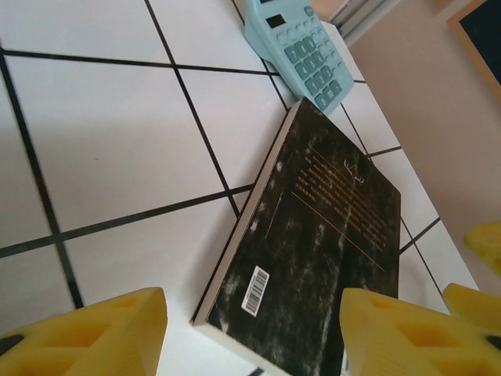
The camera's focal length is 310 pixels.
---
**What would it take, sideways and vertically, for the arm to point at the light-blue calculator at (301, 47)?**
4.8 cm to the right; 6.3 cm up

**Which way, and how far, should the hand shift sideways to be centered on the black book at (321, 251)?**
4.7 cm to the right

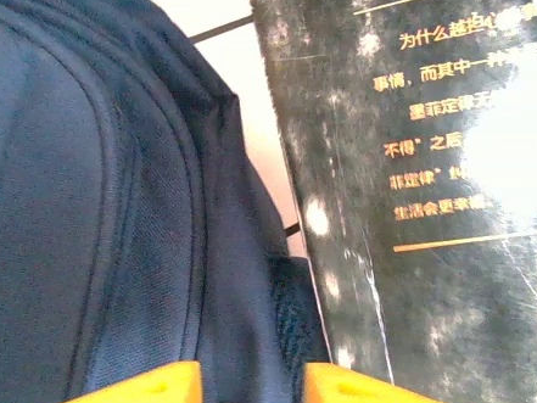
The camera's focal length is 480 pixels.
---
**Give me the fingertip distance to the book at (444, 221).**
6.2 cm

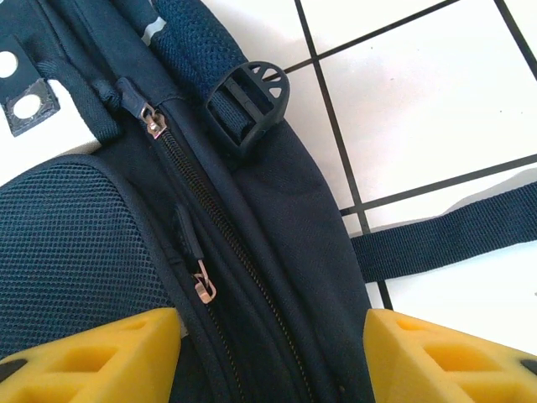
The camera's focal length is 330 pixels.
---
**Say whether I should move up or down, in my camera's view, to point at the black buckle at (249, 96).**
up

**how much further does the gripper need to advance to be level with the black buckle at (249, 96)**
7.5 cm

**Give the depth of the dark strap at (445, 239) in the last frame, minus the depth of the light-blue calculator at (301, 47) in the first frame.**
-13.7 cm

